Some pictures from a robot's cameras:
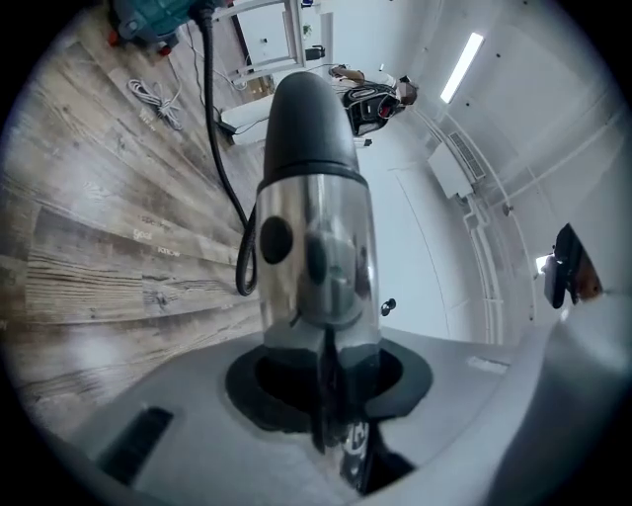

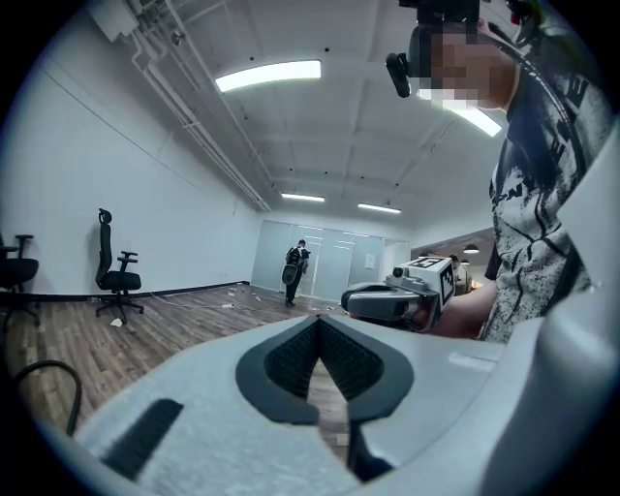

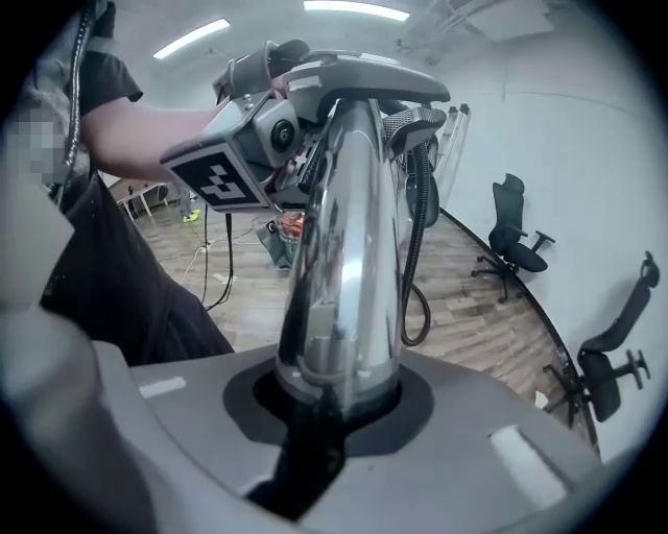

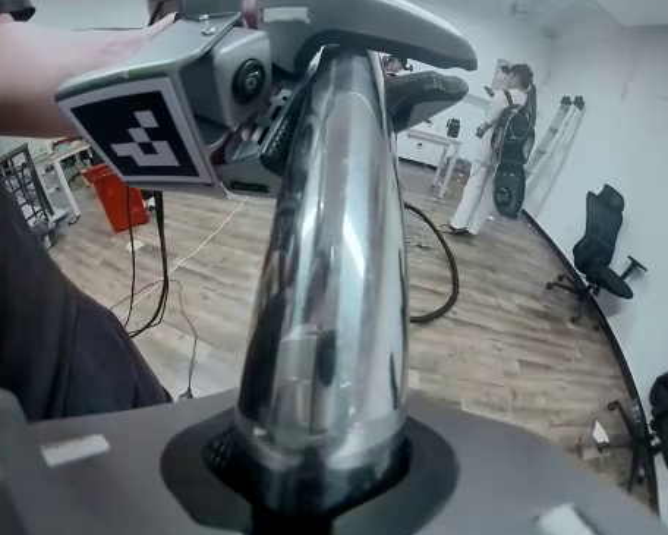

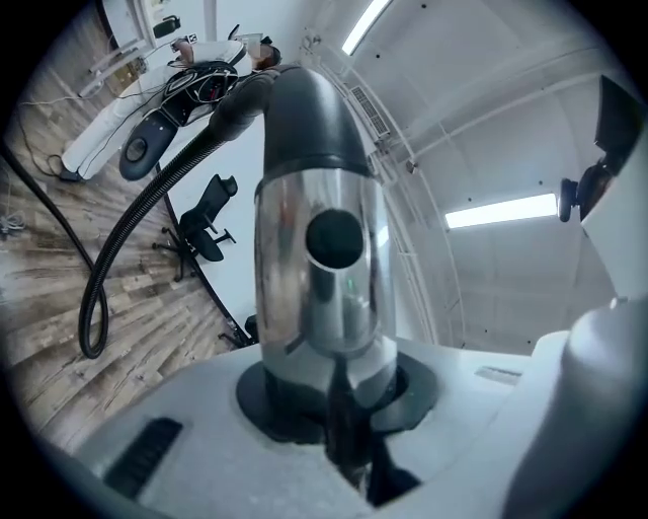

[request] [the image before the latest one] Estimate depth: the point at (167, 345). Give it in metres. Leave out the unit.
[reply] 0.87
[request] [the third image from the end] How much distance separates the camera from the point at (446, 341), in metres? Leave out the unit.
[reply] 0.87
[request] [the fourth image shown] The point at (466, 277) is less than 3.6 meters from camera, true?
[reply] Yes.
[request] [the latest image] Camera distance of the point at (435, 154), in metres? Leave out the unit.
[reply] 1.78
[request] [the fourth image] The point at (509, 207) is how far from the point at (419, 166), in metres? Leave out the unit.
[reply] 2.63
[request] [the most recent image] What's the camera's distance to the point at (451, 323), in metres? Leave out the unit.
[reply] 3.04
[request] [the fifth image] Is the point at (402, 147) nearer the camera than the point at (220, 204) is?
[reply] No.
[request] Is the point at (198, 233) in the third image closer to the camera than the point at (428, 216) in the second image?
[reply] Yes.
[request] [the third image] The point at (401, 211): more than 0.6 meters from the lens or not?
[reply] Yes.
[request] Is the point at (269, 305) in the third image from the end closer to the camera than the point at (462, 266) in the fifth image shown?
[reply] Yes.
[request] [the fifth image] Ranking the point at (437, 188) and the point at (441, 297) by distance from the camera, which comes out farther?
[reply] point at (441, 297)
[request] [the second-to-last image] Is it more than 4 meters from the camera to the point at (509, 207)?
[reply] No.
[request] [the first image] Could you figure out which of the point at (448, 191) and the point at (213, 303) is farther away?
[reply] point at (448, 191)
